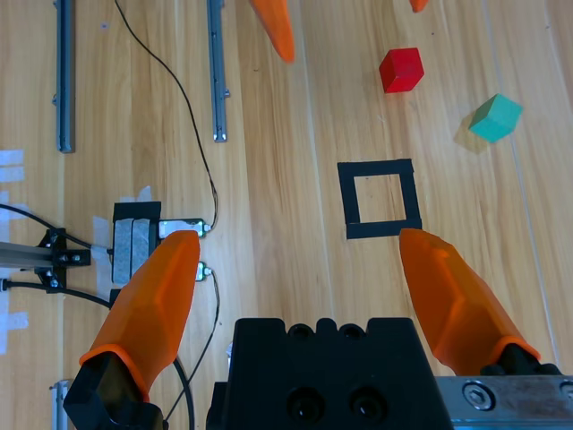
What's the depth to the red cube located at x=399, y=71?
(A) 37 inches
(B) 18 inches
(C) 9 inches
Answer: (B) 18 inches
Estimate how far from the lens pixel x=183, y=156 is.
(A) 11 inches
(B) 18 inches
Answer: (B) 18 inches
Check if pixel x=454, y=268 is closer to camera than pixel x=399, y=275.
(A) No
(B) Yes
Answer: (B) Yes
How much distance separates the camera from pixel x=313, y=63?
(A) 9 inches
(B) 19 inches
Answer: (B) 19 inches
What depth would a depth sensor at the camera report for pixel x=454, y=411?
(A) 14 inches
(B) 6 inches
(C) 3 inches
(D) 29 inches
Answer: (C) 3 inches
Measure the red cube located at x=399, y=71 to pixel x=12, y=129, straight line.
(A) 33 inches
(B) 19 inches
(C) 56 inches
(D) 94 inches
Answer: (B) 19 inches
